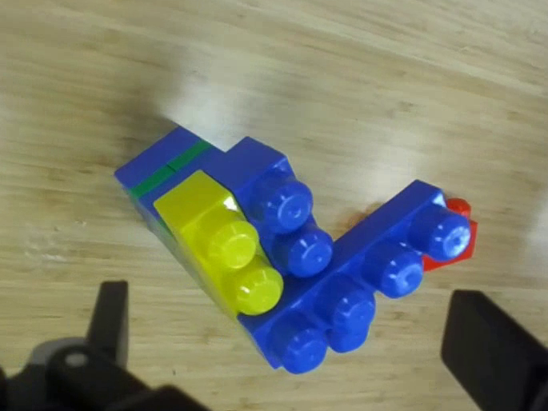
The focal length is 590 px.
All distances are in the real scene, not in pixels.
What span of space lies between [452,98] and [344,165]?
125 millimetres

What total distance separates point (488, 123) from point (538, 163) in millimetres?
101

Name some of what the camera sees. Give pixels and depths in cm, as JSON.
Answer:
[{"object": "tower", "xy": [206, 241], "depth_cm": 27.0}]

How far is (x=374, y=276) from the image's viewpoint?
12.13 inches

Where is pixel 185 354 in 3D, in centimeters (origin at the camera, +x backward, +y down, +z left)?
(-51.4, 13.4, 7.9)

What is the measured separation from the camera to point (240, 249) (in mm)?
269

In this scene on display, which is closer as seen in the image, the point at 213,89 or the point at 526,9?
the point at 213,89

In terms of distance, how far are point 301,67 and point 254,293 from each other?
0.249 m

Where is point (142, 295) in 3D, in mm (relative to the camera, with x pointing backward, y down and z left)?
(-468, 74, 108)

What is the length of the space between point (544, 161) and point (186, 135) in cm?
43.4

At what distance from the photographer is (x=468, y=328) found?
15.6cm

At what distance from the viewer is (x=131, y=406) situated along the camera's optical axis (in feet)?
0.293

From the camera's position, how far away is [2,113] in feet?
1.197

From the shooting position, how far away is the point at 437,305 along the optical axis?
0.680 meters

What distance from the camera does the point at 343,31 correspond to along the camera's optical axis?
1.595 feet

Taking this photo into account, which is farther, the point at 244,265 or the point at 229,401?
the point at 229,401

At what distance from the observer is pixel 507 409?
0.453ft
